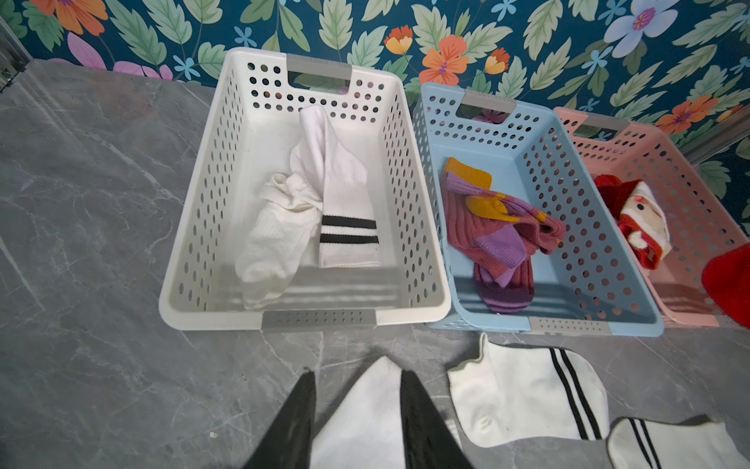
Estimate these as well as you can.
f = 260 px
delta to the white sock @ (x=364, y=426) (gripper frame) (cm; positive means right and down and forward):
[0.2, 14.7, 6.7]
